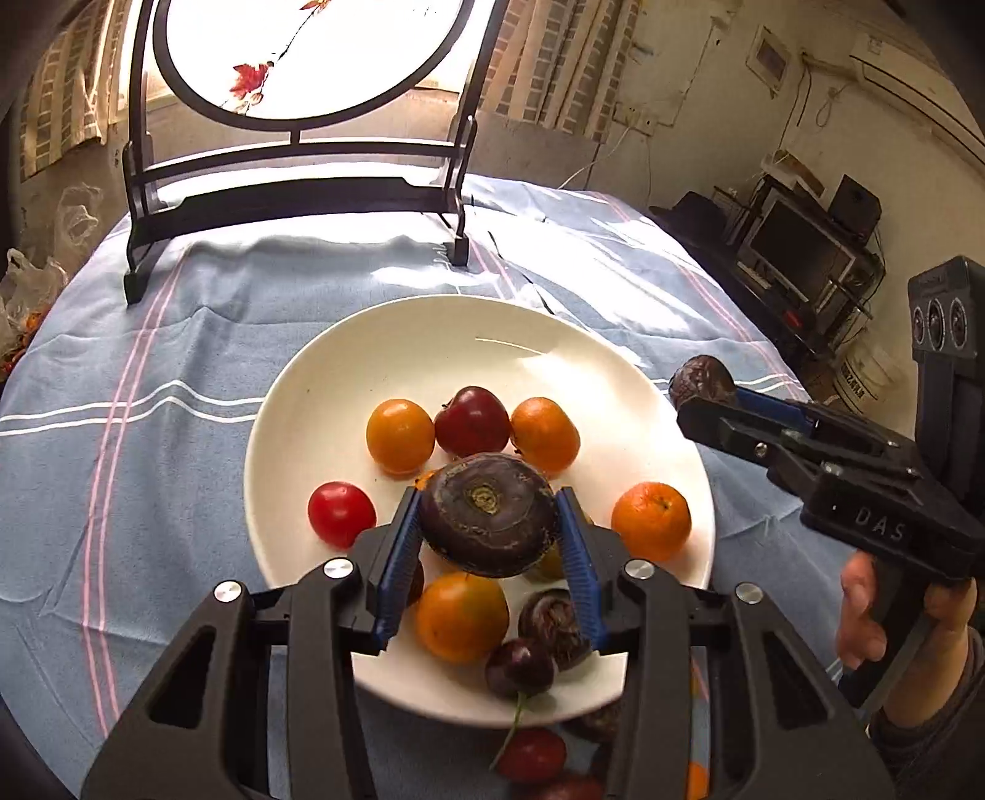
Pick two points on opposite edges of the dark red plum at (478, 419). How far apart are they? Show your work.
Real size ≈ 3.8 cm
Endpoints: (434, 427), (508, 415)
Apparent size = √((508 - 434)² + (427 - 415)²) = 75 px
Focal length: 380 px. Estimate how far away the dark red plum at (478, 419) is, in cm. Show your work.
Depth = focal length × real size / apparent size = 380 × 3.8 / 75 = 19.3 cm
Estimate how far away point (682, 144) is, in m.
1.015
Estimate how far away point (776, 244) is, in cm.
108.7
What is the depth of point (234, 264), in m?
0.274
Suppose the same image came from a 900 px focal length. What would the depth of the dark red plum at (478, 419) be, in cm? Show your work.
Depth = focal length × real size / apparent size = 900 × 3.8 / 75 = 45.6 cm
